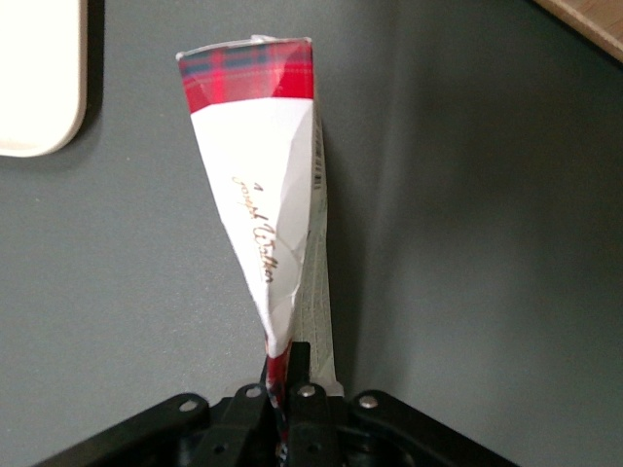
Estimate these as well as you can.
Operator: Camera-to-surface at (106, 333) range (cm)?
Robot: 22.9 cm.
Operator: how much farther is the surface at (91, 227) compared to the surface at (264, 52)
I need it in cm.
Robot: 11.4 cm.
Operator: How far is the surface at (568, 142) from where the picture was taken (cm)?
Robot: 20.4 cm.
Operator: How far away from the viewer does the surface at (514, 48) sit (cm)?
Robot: 19.8 cm.
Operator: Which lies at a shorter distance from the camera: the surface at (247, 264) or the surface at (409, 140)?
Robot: The surface at (247, 264).
